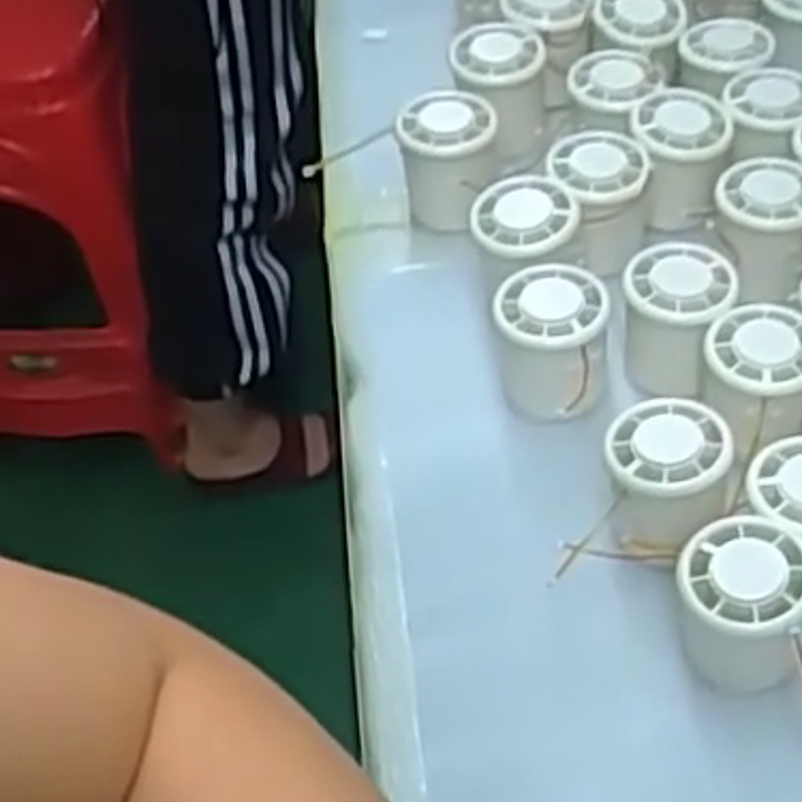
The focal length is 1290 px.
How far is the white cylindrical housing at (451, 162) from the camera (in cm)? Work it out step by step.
Opposite edges: (445, 90), (445, 234)
Actual size ≈ 8.1 cm
Size in the image = 234 - 90 = 144 px
Distance = focal length · actual size / size in the image = 1290 · 8.1 / 144 = 72.6 cm
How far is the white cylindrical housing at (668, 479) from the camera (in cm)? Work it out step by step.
Opposite edges: (668, 398), (668, 560)
Actual size ≈ 7.1 cm
Size in the image = 560 - 398 = 162 px
Distance = focal length · actual size / size in the image = 1290 · 7.1 / 162 = 56.5 cm
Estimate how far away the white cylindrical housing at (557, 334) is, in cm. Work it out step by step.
Opposite edges: (550, 263), (550, 423)
Actual size ≈ 7.9 cm
Size in the image = 423 - 263 = 160 px
Distance = focal length · actual size / size in the image = 1290 · 7.9 / 160 = 63.7 cm
